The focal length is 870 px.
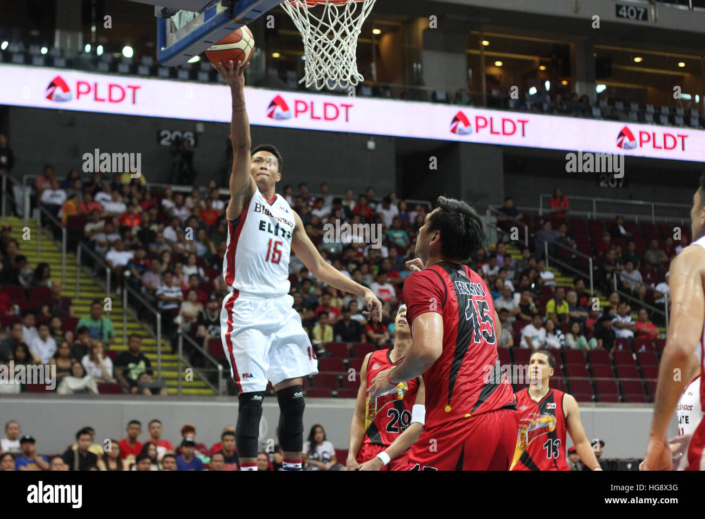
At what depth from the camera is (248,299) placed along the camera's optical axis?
5.41 metres

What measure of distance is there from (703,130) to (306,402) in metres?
13.2

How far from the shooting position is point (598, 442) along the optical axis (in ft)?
39.9

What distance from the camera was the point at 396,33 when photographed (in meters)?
21.9

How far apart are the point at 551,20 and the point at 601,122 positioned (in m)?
3.90

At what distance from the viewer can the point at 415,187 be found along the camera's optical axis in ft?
76.4

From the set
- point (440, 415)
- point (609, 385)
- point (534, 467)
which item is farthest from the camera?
point (609, 385)

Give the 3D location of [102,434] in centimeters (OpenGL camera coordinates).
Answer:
(-310, -216, -1078)

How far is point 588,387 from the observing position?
13.7 metres

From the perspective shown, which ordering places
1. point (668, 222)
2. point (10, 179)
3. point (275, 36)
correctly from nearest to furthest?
point (10, 179)
point (275, 36)
point (668, 222)

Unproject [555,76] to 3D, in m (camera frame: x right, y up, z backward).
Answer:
(5.48, 4.94, -23.48)

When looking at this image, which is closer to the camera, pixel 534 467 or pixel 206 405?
pixel 534 467

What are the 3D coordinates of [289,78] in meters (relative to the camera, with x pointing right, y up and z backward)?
(-1.28, 3.65, -17.59)

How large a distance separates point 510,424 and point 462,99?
624 inches

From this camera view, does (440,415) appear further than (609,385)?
No

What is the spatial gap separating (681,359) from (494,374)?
1689 mm

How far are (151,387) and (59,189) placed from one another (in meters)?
5.91

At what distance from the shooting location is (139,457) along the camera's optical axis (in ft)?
30.5

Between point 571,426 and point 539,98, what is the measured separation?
48.6ft

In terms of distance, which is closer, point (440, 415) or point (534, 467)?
point (440, 415)

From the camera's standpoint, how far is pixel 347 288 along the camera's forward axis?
18.9 feet

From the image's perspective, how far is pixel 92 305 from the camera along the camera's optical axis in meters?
11.6

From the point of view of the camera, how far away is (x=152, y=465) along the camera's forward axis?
9.27m
